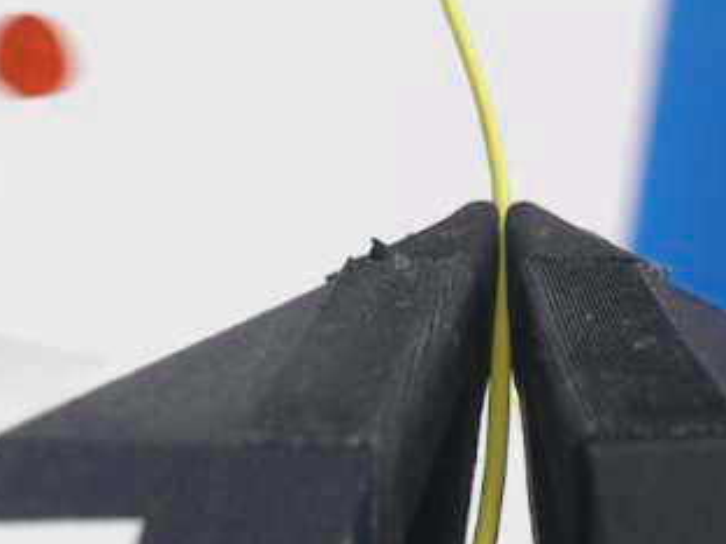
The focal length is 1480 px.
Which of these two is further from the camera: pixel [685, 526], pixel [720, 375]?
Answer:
Pixel [720, 375].
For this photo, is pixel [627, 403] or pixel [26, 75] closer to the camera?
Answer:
Pixel [627, 403].
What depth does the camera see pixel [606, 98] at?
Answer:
282 mm.
